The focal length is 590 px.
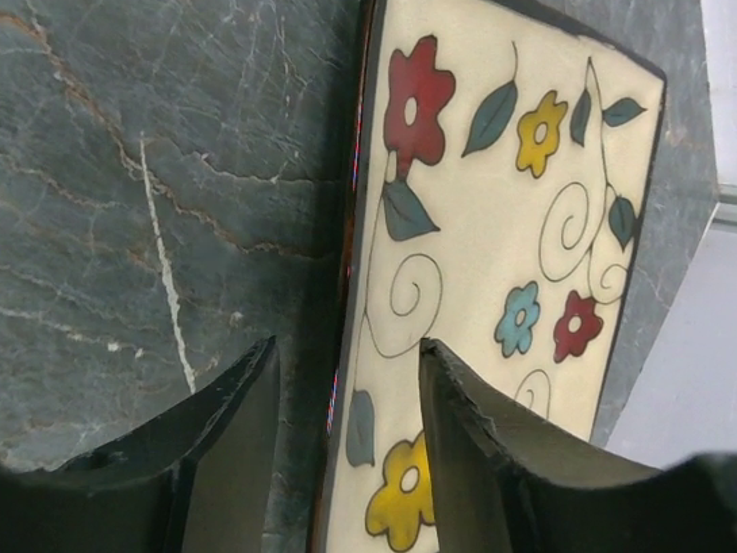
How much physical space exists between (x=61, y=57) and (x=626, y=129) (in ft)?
0.795

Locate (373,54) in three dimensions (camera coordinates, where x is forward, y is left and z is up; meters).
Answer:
(0.151, -0.001, 0.057)

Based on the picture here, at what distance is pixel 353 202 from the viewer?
6.26 inches

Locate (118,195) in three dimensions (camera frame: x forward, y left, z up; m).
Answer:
(0.131, 0.057, 0.018)

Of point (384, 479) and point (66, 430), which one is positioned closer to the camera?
point (66, 430)

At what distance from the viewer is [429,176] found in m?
0.187

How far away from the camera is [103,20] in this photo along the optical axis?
4.74 inches

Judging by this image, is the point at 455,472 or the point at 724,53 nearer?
the point at 455,472

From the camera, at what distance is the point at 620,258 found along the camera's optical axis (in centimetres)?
30.7

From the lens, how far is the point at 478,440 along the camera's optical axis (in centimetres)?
8.2

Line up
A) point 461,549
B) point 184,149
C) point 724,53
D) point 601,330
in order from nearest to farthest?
1. point 461,549
2. point 184,149
3. point 601,330
4. point 724,53

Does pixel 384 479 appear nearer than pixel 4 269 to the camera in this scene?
No

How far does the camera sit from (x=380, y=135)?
0.532ft

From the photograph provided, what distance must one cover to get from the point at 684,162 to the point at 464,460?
1.270 feet

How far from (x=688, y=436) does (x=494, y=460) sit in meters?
0.449

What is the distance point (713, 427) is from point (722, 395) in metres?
0.027

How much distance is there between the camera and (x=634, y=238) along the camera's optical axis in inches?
12.29

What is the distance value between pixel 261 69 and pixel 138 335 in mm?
74

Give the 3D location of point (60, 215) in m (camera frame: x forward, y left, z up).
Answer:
(0.123, 0.066, 0.013)

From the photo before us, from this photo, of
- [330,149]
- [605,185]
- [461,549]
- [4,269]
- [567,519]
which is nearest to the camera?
[567,519]

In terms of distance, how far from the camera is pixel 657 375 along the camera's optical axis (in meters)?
0.476

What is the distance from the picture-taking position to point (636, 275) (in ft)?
1.258
